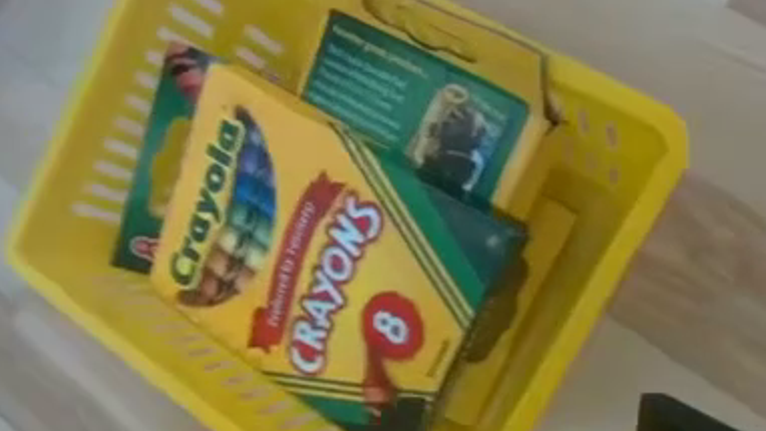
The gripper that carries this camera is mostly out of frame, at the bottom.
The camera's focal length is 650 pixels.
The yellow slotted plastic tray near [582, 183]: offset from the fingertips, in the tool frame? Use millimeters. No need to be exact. Right 18 millimeters / up 27 millimeters / forward 87 millimeters
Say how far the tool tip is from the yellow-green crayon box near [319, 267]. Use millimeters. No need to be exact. About 86 millimeters
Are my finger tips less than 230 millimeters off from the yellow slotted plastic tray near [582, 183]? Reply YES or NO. YES
